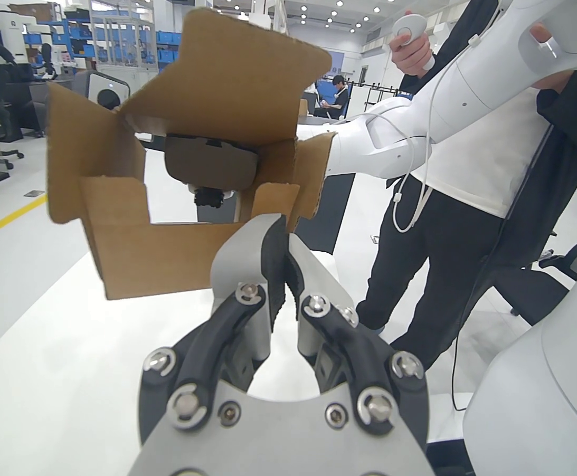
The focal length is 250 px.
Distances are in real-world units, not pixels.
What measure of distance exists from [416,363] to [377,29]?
27.890ft

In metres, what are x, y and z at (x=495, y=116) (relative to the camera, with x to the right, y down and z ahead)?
(0.425, -0.249, 0.499)

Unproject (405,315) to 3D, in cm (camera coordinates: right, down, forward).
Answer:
(66.0, 43.7, 142.6)

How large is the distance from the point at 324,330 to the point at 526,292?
149.8 cm

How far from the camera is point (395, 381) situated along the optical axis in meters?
0.07

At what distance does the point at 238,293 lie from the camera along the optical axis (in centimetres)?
8.8

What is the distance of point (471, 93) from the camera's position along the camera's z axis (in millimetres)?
324

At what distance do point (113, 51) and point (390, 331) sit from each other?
6322 millimetres

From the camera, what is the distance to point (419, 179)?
68.0 centimetres

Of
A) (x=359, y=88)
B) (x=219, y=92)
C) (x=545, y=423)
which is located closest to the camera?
(x=219, y=92)

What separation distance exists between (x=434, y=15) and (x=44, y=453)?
817.8 cm

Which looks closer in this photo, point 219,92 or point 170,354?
point 170,354

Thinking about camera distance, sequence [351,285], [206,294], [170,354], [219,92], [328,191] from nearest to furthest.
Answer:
[170,354]
[219,92]
[206,294]
[328,191]
[351,285]

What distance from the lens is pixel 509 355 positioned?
0.28m

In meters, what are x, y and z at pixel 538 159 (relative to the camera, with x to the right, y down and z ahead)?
(0.502, -0.159, 0.483)

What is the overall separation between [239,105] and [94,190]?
71mm

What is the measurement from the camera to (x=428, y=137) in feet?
1.29

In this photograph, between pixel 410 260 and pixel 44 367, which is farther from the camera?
pixel 410 260

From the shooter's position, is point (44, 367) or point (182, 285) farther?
point (44, 367)

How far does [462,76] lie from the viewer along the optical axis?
32.2 centimetres

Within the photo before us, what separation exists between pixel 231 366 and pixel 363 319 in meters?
1.29

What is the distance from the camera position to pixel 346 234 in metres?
2.21

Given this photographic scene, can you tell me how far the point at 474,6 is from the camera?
492mm
